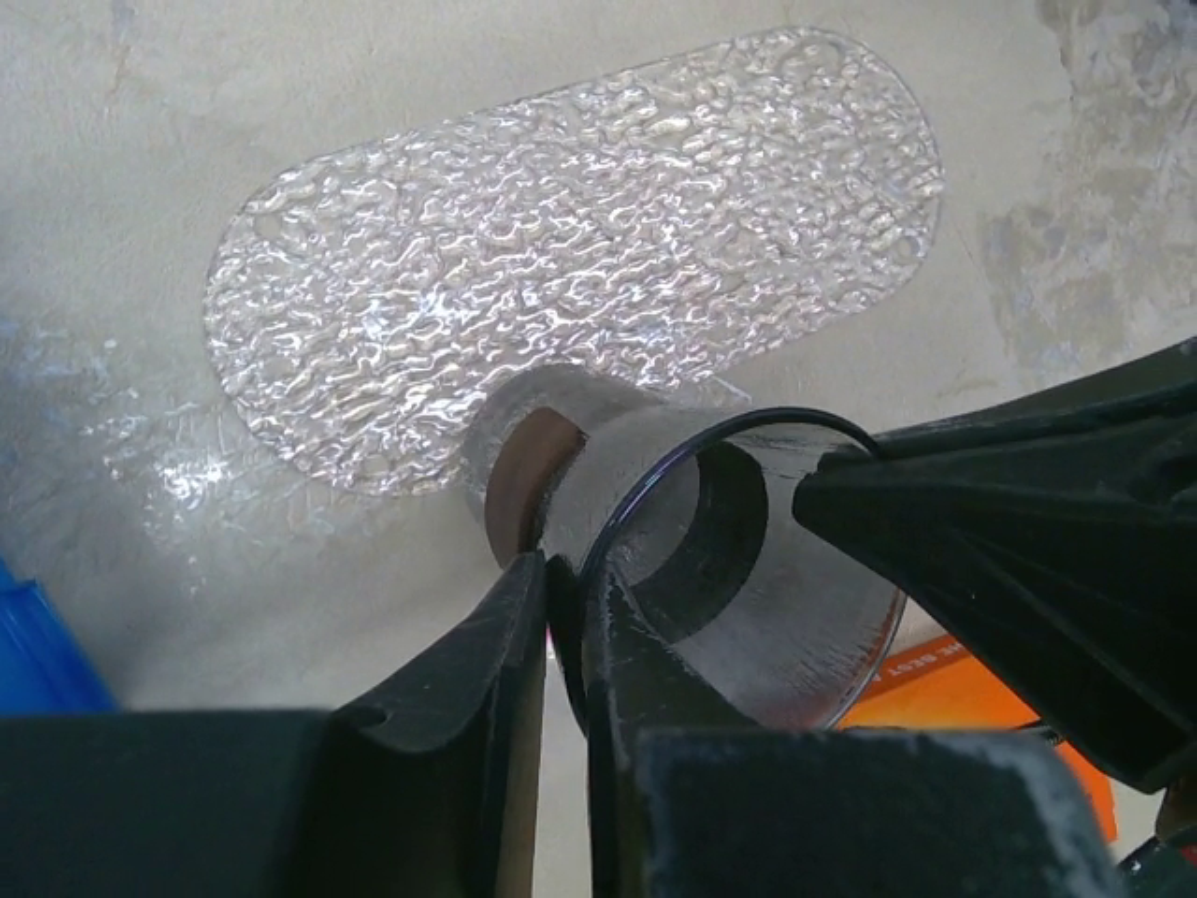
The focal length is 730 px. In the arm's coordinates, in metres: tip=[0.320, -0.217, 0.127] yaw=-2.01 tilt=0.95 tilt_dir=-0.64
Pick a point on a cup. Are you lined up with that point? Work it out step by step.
Cup: pixel (749, 564)
Spot straight below the gripper: (499, 548)
Offset right in the picture ≈ 0.056 m
Offset up in the picture ≈ -0.001 m
Picture right, in the arm's axes = (cos(yaw), sin(yaw)) = (cos(-2.01), sin(-2.01)) = (-0.425, -0.905)
Picture up, in the arm's axes = (-sin(yaw), cos(yaw)) = (0.905, -0.425)
Move = offset right × picture right + offset up × picture up = 0.056 × (-0.425, -0.905) + (-0.001) × (0.905, -0.425) = (-0.025, -0.050) m
New position = tip + move = (0.320, -0.217) + (-0.025, -0.050) = (0.295, -0.267) m
Length of the move = √((-0.025)² + (-0.050)²) = 0.056 m
Lined up (within 0.02 m)? 0.056 ≥ 0.02, so no
